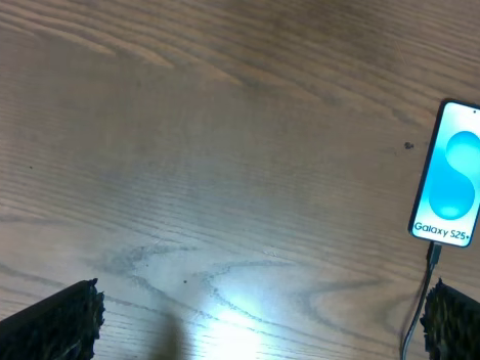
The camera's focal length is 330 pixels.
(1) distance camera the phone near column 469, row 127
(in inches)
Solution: 14.7 in
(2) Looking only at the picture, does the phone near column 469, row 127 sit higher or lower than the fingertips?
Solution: higher
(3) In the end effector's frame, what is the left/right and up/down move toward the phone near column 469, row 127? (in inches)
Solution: right by 9.0 in; down by 1.3 in
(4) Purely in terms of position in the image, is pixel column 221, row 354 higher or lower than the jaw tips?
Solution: lower
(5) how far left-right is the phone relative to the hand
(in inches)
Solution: right by 9.0 in
